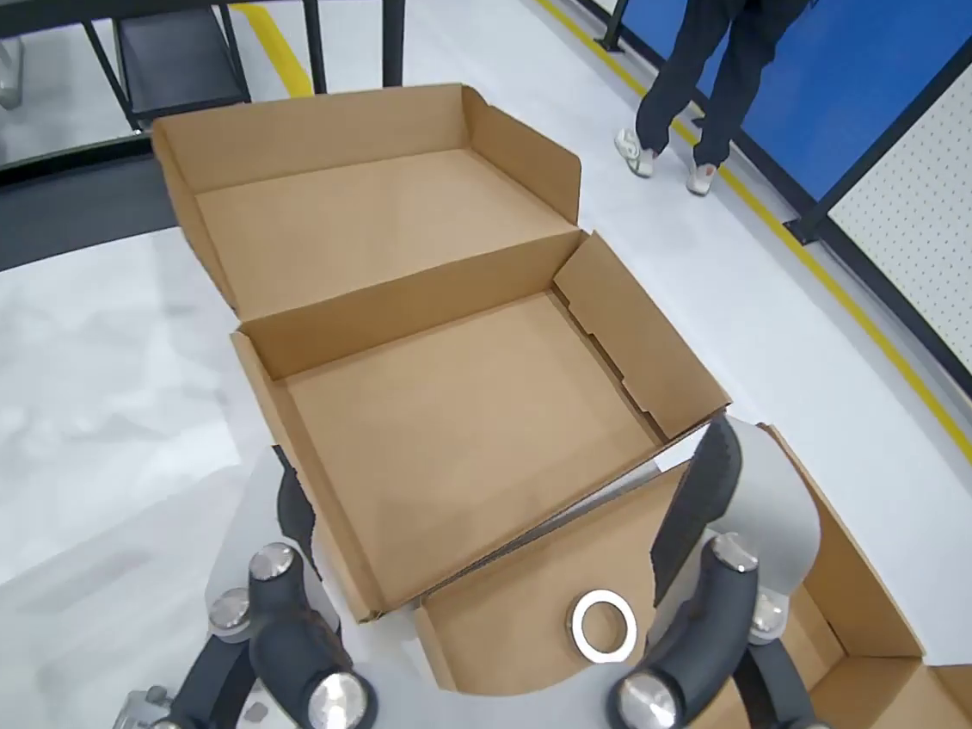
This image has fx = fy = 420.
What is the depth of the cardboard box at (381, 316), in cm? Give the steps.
Real size ≈ 29.9 cm
Edges: (249, 376), (578, 229)
Apparent size = √((578 − 249)² + (376 − 229)²) = 360 px
Distance = focal length × real size ÷ apparent size = 420 × 29.9 ÷ 360 = 34.9 cm
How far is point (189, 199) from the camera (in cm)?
34.0
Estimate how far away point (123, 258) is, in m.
0.35
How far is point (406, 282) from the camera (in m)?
0.33
